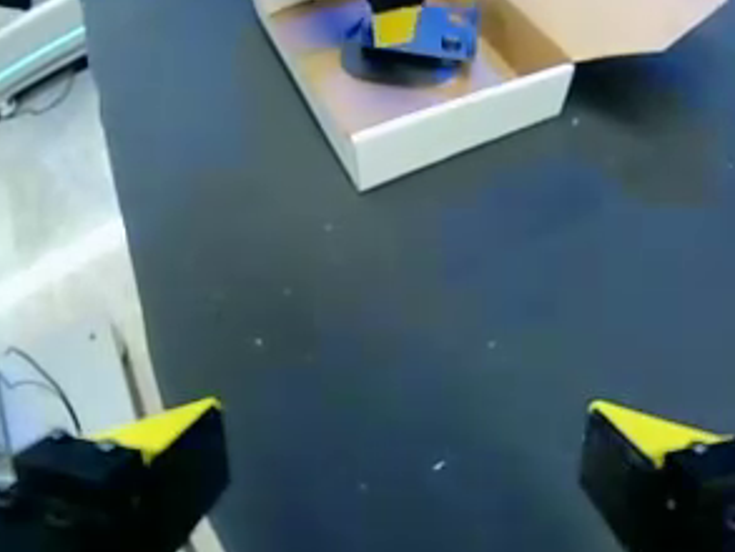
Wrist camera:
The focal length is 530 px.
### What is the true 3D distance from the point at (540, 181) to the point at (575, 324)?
around 8.8 cm

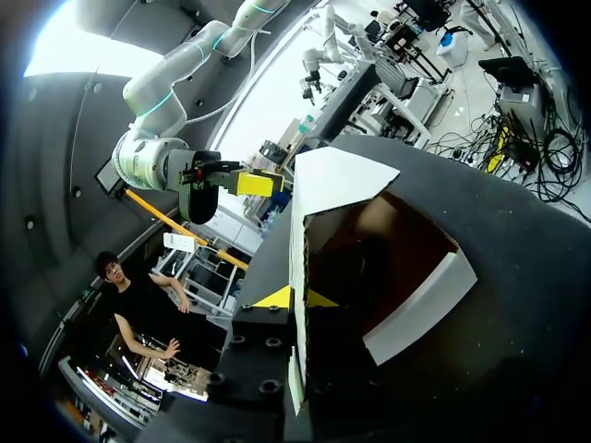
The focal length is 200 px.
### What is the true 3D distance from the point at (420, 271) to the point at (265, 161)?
around 492.4 cm

